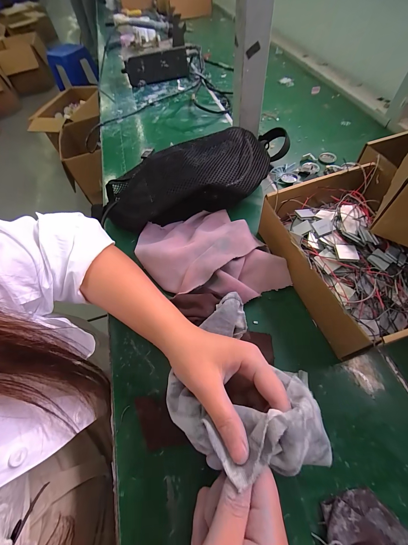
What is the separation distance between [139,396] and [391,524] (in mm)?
239

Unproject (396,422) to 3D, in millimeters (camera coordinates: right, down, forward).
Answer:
(185, 143, 219)

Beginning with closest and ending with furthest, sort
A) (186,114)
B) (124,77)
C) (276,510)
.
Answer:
(276,510) → (186,114) → (124,77)

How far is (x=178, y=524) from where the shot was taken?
194 millimetres

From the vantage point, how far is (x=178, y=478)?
0.686 feet

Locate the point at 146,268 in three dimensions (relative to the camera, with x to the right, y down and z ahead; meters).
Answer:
(-0.078, -0.006, 0.306)

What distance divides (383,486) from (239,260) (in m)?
0.241

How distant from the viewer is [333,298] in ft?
0.719

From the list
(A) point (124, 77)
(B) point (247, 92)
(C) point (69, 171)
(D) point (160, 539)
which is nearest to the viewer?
(D) point (160, 539)

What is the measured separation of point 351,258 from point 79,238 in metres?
0.299

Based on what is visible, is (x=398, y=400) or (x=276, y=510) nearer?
(x=276, y=510)

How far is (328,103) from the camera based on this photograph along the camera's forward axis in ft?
1.872

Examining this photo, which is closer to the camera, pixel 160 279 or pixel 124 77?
pixel 160 279

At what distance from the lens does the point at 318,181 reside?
0.994ft

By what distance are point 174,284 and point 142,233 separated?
110mm

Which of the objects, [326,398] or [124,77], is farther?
[124,77]

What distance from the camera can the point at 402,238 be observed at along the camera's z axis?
9.20 inches

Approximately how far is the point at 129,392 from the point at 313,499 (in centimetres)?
19.4

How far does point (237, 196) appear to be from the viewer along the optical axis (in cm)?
33.8

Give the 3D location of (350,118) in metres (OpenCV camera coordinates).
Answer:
(0.336, -0.354, 0.524)

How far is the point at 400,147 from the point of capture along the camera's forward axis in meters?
0.344

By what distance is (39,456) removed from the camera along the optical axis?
17.5 cm

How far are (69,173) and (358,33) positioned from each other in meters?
1.460
